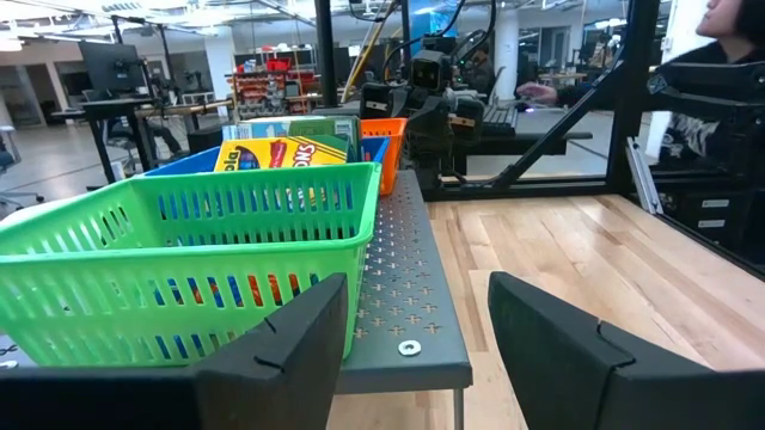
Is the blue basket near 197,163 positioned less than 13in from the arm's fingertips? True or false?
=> true
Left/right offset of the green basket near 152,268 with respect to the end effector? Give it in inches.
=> 3.6in to the left
